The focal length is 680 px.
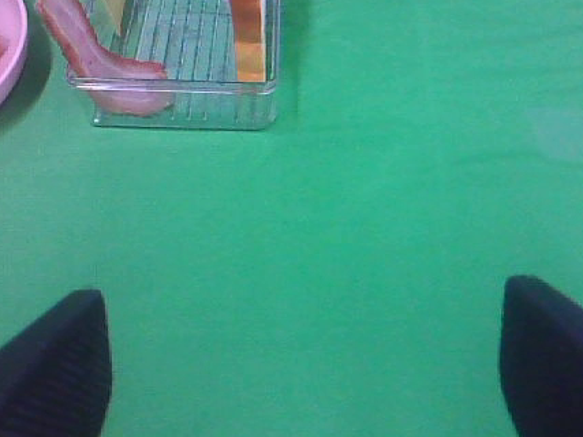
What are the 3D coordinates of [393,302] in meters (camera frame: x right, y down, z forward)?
(0.058, 0.047, 0.389)

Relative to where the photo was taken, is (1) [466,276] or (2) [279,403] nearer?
(2) [279,403]

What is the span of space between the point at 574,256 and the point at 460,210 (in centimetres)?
6.9

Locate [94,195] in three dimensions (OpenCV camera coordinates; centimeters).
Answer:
(-12.1, -1.4, 42.4)

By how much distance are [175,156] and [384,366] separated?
7.32 inches

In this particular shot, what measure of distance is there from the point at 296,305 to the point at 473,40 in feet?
0.848

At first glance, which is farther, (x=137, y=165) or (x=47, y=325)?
(x=137, y=165)

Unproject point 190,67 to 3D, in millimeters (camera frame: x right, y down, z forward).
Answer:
(-73, -109, 486)

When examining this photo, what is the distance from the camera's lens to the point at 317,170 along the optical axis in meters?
0.439

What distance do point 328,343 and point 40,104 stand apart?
0.255 m

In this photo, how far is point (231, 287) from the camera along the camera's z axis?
1.285 feet

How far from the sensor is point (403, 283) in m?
0.396

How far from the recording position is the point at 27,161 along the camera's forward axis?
0.436 metres

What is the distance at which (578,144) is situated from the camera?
45.5 cm

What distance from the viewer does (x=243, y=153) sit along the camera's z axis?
44.5cm

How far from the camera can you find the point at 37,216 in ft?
1.360

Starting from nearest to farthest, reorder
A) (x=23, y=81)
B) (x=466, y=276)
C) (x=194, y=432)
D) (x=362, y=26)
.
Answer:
1. (x=194, y=432)
2. (x=466, y=276)
3. (x=23, y=81)
4. (x=362, y=26)

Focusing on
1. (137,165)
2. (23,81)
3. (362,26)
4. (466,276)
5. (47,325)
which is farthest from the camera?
(362,26)

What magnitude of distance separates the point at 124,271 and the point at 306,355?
114 millimetres

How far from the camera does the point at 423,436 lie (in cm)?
35.1

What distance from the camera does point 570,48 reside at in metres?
0.507

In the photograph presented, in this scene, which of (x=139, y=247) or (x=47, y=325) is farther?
(x=139, y=247)

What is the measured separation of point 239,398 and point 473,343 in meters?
0.128
